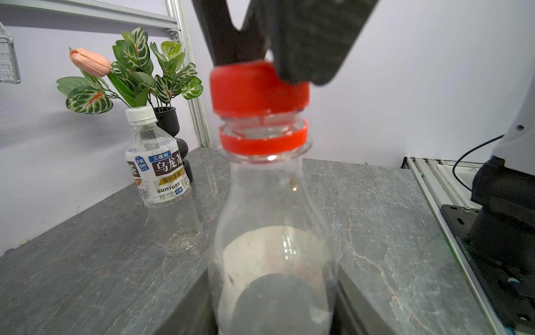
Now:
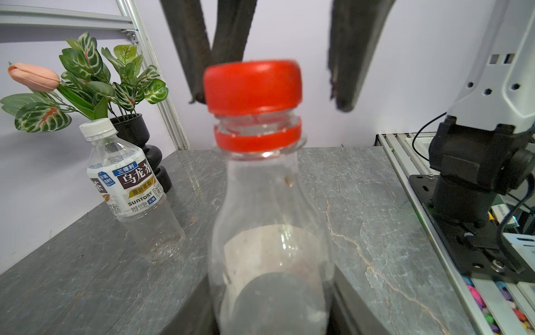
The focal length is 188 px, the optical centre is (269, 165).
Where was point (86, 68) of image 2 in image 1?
[134, 59]
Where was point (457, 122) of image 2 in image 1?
moved
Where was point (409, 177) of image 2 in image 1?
[441, 206]
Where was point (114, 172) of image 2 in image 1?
[149, 158]
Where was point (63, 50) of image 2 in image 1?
[117, 41]
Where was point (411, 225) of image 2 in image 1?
[443, 259]
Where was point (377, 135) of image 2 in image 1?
[405, 157]
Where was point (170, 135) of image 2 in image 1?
[196, 132]
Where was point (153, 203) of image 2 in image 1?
[180, 194]
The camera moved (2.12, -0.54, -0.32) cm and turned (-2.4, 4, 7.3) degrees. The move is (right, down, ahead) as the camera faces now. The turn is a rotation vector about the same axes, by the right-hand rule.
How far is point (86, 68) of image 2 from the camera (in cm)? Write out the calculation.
Match in image 1: (134, 59)
Lens distortion: small, but non-square pixels can throw off triangulation
Estimated depth ≈ 32.7 cm
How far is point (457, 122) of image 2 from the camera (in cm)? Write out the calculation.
Match in image 1: it moved, so can't triangulate
Estimated depth ≈ 21.9 cm
